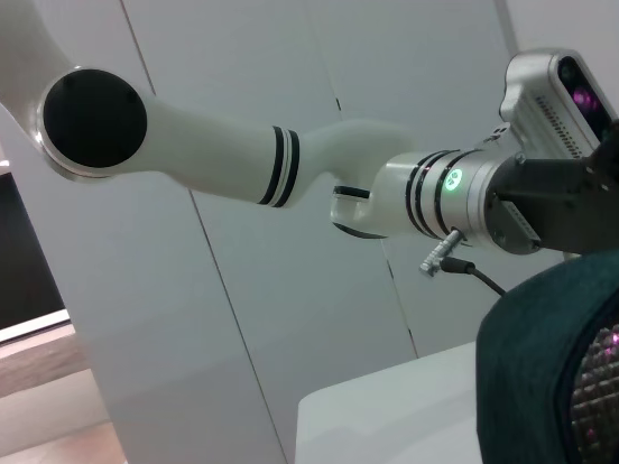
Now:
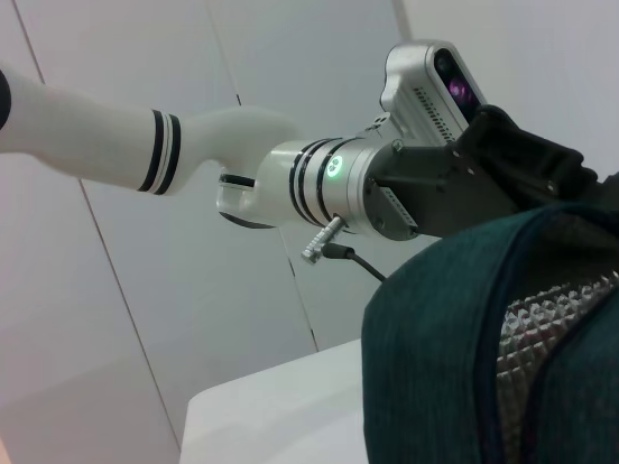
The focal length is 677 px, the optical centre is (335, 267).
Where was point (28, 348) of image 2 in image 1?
[141, 346]
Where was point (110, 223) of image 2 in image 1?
[216, 228]
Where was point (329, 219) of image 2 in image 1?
[446, 232]
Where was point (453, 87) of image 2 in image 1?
[578, 96]
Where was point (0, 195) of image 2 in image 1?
[116, 202]
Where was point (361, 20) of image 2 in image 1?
[462, 20]
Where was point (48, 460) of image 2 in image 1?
[159, 453]
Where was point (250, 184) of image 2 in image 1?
[365, 195]
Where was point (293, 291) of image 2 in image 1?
[391, 294]
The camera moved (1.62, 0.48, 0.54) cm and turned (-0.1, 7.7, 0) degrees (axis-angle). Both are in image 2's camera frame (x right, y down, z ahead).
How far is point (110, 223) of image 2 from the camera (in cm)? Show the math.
In image 1: (216, 228)
Lens distortion: small
Without the rotation = (216, 228) rotated by (0.1, -7.7, 0) degrees = (119, 225)
Shift in x = 119 - 110 = 9 px, too small to triangulate
Depth ~ 147.1 cm
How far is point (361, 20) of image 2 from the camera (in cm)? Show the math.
In image 1: (462, 20)
Lens distortion: small
Without the rotation = (462, 20) rotated by (0.1, -7.7, 0) degrees = (370, 23)
Shift in x = 370 - 361 = 9 px, too small to triangulate
Depth ~ 141.0 cm
